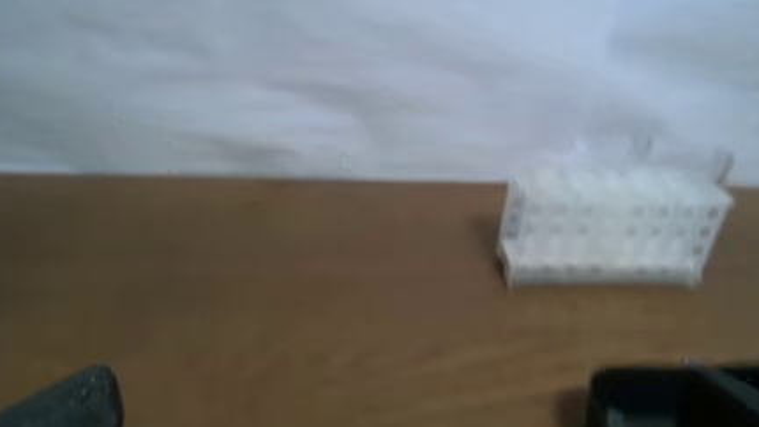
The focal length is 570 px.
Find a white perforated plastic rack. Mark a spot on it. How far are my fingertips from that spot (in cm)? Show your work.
Where the fingertips would meet: pixel (397, 403), depth ≈ 9.7 cm
White perforated plastic rack: pixel (602, 226), depth ≈ 48.1 cm
Forward = object depth − fingertip depth = 48.1 − 9.7 = 38.4 cm
Right of the fingertips ≈ 17.3 cm
Down from the fingertips ≈ -0.7 cm
Straight-line distance = √(forward² + right² + down²) = √(38.4² + 17.3² + (-0.7)²) = 42.1 cm
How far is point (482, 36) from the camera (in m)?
0.579
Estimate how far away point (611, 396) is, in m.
0.361
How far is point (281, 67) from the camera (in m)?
0.580
